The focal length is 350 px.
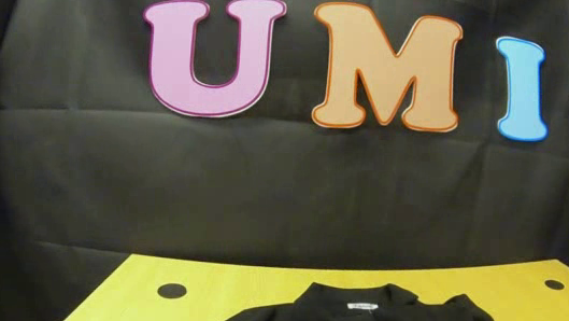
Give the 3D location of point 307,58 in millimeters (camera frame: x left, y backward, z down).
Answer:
(-48, -660, -233)

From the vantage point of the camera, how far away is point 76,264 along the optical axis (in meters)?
0.667

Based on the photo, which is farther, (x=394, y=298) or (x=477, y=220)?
(x=477, y=220)

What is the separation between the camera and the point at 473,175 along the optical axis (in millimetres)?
699

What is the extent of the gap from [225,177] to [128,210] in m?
0.230

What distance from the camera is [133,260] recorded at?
609 mm

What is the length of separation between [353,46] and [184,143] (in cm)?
41.2

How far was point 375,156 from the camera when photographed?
2.250ft

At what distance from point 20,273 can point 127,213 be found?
400 millimetres

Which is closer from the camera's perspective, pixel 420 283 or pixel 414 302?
pixel 414 302

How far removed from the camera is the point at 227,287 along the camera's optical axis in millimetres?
553

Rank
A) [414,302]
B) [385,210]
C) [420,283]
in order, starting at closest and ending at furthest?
1. [414,302]
2. [420,283]
3. [385,210]

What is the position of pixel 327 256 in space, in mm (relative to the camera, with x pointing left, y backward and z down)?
(-96, -704, 234)

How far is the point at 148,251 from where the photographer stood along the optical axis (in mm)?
680

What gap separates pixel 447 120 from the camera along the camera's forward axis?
0.684 m

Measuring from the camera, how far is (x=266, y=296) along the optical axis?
1.756ft

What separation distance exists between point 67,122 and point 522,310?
103.6 cm

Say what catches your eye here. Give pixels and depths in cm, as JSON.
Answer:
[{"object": "small white neck label", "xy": [363, 306], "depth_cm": 49.9}]
